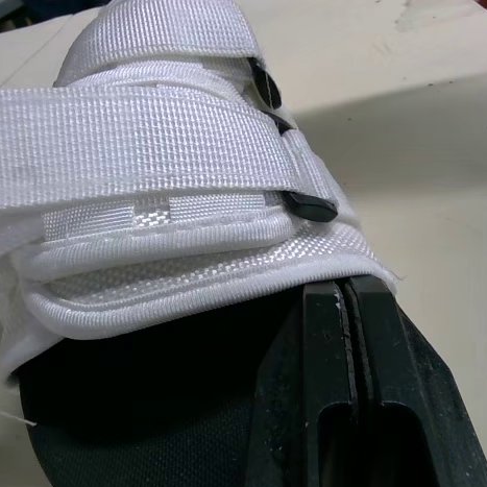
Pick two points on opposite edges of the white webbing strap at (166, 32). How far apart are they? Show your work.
Actual size ≈ 5.0 cm
Edge pixels: (72, 46), (246, 21)
Apparent size = sqrt((246 - 72)^2 + (46 - 21)^2) = 176 px
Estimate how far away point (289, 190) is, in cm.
9.0
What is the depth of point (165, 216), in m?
0.079
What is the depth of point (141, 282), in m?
0.081
